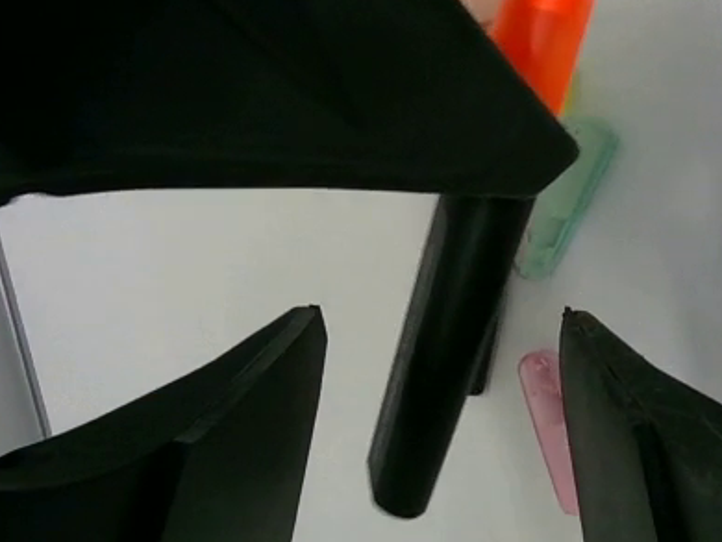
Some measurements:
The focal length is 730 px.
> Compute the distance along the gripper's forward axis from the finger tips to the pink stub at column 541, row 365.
10.4 centimeters
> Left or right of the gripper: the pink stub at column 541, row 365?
Right
